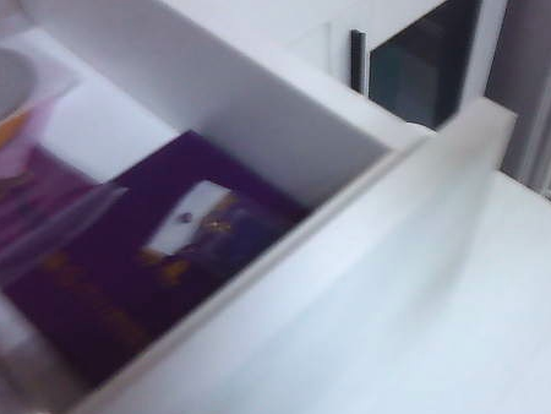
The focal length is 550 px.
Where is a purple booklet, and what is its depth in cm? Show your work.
Pixel: (194, 216)
Endpoints: (44, 336), (244, 168)
Apparent span = sqrt((244 - 44)^2 + (336 - 168)^2) = 261 px
Actual span: about 14.3 cm
Depth = focal length * actual span / apparent span = 550 * 14.3 / 261 = 30.1 cm
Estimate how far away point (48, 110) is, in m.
0.402
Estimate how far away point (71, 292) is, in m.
0.293
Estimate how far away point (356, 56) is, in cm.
63.5
